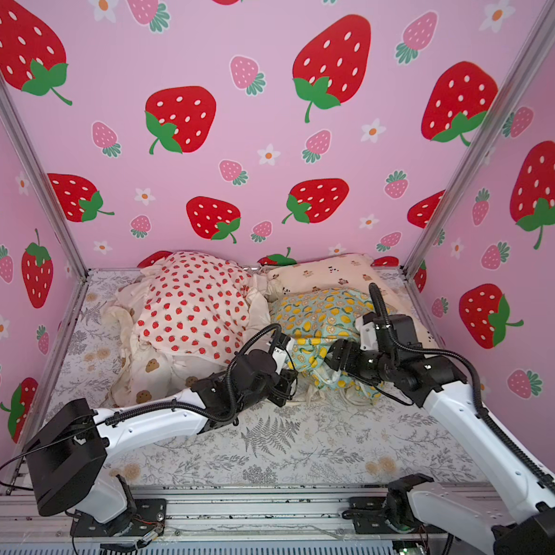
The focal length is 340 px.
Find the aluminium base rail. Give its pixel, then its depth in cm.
(204, 526), 75.0 cm
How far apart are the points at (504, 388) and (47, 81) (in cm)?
131.8
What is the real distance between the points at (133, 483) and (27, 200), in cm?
80.1
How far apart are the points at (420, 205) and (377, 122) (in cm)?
33.6
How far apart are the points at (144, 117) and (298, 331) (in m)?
0.67
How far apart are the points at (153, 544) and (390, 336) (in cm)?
63.5
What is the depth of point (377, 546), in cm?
72.3
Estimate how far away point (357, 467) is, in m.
0.82
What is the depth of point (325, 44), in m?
0.76
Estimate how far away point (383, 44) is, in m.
0.76
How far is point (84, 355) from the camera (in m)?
1.03
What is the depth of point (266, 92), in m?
0.83
